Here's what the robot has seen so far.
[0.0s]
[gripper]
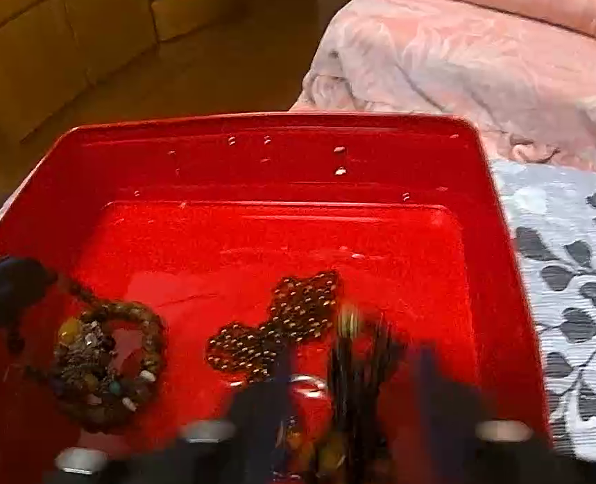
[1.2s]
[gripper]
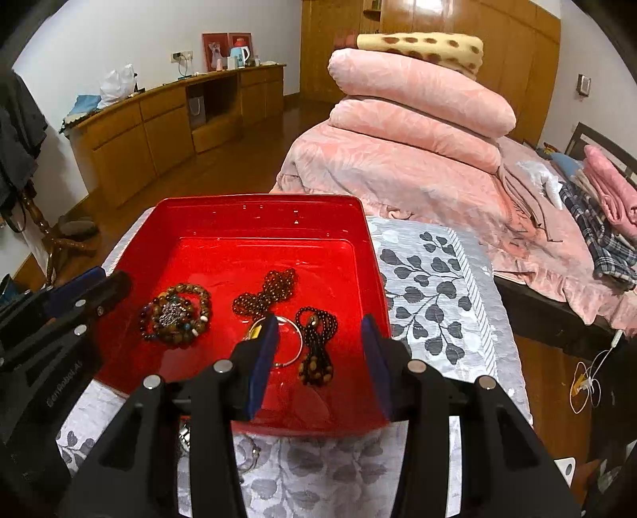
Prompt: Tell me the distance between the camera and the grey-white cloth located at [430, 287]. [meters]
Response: 0.266 meters or so.

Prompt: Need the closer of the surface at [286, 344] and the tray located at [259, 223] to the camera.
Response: Should be the surface at [286, 344].

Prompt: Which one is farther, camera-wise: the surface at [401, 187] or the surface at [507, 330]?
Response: That's the surface at [401, 187].

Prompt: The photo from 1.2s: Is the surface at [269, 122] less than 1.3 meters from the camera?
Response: No

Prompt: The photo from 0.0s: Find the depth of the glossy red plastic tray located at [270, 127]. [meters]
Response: 0.228 meters.

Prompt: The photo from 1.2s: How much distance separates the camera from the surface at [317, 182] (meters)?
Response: Maybe 0.689 meters.

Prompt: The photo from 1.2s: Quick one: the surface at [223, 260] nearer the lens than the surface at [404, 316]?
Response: No

